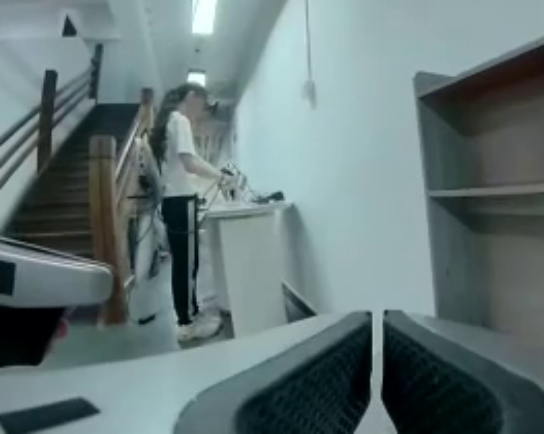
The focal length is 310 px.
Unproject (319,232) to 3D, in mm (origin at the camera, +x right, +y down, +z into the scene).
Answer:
(247, 86, 1677)

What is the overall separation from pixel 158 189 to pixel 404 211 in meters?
1.468

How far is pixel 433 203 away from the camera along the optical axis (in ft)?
1.921

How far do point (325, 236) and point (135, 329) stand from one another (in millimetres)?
1577

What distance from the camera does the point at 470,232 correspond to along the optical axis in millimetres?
607

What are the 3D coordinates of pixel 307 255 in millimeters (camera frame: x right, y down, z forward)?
(207, 235, 1934)

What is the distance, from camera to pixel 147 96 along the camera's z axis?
4029 mm

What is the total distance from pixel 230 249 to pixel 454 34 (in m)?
1.447

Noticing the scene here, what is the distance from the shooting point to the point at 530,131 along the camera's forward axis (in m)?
0.433

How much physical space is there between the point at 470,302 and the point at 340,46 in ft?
3.709

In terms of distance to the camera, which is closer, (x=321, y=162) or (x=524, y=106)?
(x=524, y=106)

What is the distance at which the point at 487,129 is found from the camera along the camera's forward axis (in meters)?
0.537

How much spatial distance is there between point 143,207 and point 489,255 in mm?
1848

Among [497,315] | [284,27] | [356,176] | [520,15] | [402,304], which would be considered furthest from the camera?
[284,27]

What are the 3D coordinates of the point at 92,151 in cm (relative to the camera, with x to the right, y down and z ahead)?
(-132.4, -42.2, 225.6)

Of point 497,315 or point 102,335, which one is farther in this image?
point 102,335

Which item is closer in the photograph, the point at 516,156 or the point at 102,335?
the point at 516,156

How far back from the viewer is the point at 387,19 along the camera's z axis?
84.4cm

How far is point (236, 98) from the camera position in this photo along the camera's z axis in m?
4.077

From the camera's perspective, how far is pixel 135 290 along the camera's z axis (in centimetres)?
263.9

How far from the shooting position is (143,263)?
2027 mm

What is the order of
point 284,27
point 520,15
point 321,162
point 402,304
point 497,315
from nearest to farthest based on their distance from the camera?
point 520,15 → point 497,315 → point 402,304 → point 321,162 → point 284,27

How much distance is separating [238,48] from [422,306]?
141.57 inches
